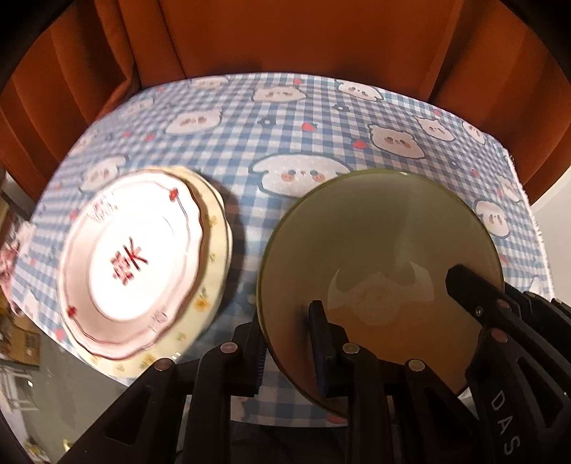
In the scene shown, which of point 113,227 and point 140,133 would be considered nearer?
point 113,227

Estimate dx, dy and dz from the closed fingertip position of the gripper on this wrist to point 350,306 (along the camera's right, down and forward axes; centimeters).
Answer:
(4.0, 0.1, 0.3)

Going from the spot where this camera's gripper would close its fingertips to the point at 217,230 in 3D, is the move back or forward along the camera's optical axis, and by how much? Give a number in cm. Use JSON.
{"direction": "forward", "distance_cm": 3.7}

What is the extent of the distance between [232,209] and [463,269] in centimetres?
21.2

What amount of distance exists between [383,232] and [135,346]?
18.5 centimetres

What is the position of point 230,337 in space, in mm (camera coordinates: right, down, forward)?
(-50, 76, 174)

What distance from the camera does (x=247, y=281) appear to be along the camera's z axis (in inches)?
7.70

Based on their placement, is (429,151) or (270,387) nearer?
(270,387)

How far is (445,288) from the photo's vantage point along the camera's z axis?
10.8cm

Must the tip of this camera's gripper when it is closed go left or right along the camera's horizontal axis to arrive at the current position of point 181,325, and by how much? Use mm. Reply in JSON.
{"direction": "left", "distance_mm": 74}

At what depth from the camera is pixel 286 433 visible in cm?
14.3

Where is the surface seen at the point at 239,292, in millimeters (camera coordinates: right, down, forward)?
(-43, 39, 191)

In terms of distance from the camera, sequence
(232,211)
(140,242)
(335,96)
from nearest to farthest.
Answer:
(140,242) → (232,211) → (335,96)

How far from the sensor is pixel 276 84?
14.31 inches

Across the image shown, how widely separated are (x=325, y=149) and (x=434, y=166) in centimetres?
19.2

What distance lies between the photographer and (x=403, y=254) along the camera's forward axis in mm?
125

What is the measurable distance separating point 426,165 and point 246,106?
0.317m

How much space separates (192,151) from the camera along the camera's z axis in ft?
0.871

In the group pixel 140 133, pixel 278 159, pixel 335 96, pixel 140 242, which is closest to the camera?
pixel 140 242

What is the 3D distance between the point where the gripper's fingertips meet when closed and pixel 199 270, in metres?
0.067

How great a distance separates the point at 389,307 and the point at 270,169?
0.664 ft

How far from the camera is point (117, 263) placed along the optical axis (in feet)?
0.545

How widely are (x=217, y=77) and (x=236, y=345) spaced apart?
56.1 cm

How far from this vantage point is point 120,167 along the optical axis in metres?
0.255

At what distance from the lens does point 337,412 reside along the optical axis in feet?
0.239

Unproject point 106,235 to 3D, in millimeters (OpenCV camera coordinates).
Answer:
(-193, -16, 174)
